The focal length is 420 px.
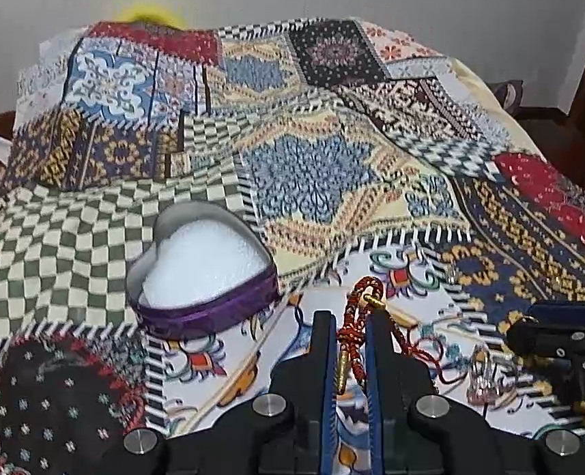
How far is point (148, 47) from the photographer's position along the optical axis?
0.604 meters

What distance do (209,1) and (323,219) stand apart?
3.995 feet

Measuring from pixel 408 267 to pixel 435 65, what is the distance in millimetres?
569

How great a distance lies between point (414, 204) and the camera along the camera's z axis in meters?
0.314

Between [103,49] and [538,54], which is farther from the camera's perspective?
[538,54]

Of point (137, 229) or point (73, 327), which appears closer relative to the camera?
point (73, 327)

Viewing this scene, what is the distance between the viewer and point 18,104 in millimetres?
498

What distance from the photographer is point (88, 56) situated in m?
0.508

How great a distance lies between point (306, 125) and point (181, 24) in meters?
1.076

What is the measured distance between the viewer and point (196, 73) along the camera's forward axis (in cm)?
62.9

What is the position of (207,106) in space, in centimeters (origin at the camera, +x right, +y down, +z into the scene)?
(-12.3, -18.2, 56.6)

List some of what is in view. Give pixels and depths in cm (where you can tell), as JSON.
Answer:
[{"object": "purple heart-shaped tin", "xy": [205, 274], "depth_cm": 27.5}, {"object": "red braided cord bracelet", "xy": [353, 319]}]

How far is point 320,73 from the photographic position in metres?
0.702

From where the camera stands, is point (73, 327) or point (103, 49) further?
point (103, 49)

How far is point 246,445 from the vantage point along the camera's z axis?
0.071 meters

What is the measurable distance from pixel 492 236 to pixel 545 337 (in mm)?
141

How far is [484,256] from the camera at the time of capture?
282mm

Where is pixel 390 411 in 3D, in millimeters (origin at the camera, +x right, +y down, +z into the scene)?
(19, 37, 81)
